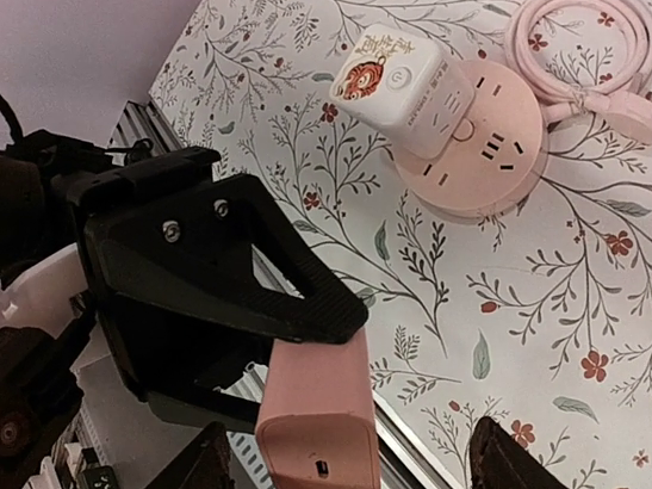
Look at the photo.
If this were one lens of a stereo pair, which would show the larger disparity between left and right images: the white adapter or the plug?
the plug

Starting at the camera, which would the arm touch after the longer straight move, the plug or the white adapter?
the white adapter

Someone named the side of the round pink socket that the plug is on and got it wrong. Which side did they name, right or left?
right

After a horizontal flip of the image, would the plug sit on the left side of the round pink socket?
no

